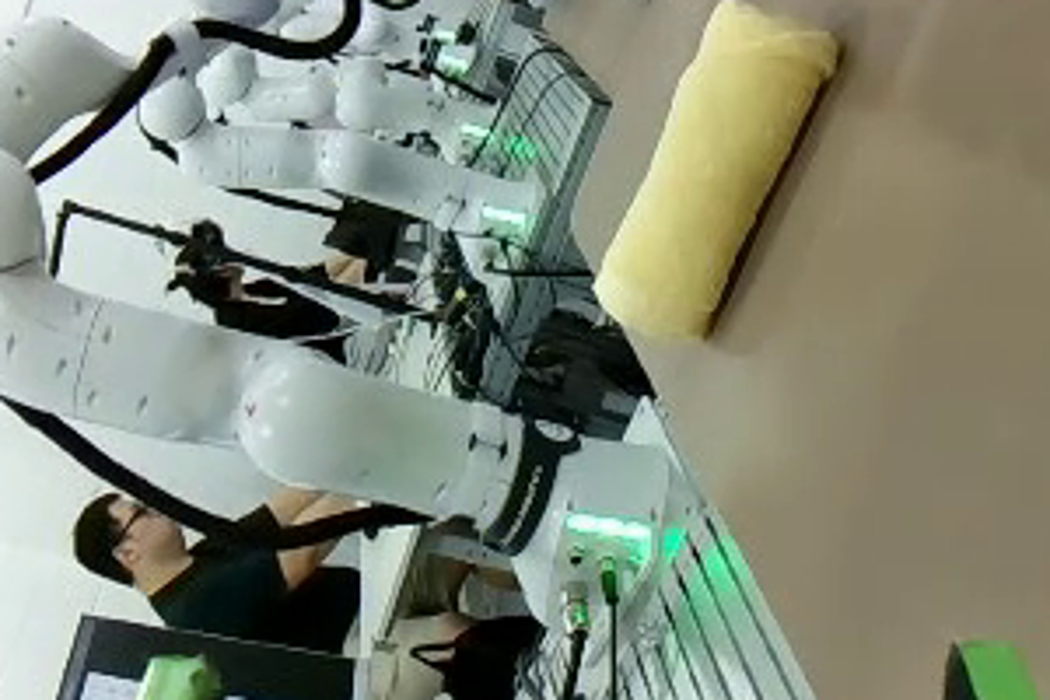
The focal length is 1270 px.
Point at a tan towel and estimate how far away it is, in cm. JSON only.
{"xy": [754, 78], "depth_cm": 72.6}
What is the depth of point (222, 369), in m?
1.052
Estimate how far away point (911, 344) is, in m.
0.564
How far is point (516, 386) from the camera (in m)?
2.103
